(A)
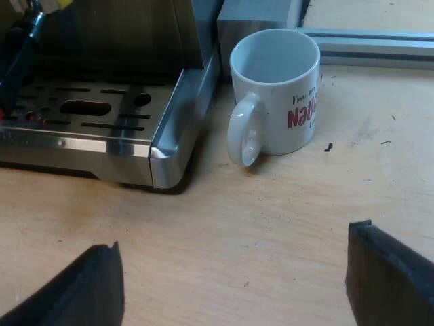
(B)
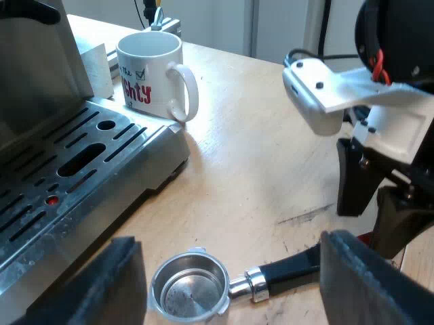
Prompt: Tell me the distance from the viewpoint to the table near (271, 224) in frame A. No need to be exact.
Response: About 38 cm.

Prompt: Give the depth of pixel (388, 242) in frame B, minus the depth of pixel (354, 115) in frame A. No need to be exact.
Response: -13 cm.

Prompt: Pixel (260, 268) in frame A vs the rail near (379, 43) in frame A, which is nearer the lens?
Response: Pixel (260, 268) in frame A.

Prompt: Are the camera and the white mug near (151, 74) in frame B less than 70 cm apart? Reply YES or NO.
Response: YES.

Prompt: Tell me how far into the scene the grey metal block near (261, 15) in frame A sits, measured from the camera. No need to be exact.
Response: About 44 cm.

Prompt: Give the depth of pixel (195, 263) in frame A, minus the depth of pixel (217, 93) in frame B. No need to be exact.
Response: -25 cm.

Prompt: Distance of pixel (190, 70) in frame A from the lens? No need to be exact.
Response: About 44 cm.

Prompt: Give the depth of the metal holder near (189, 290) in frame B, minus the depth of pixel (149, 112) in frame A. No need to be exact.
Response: -8 cm.

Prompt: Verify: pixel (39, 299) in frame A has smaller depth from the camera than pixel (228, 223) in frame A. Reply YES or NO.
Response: YES.

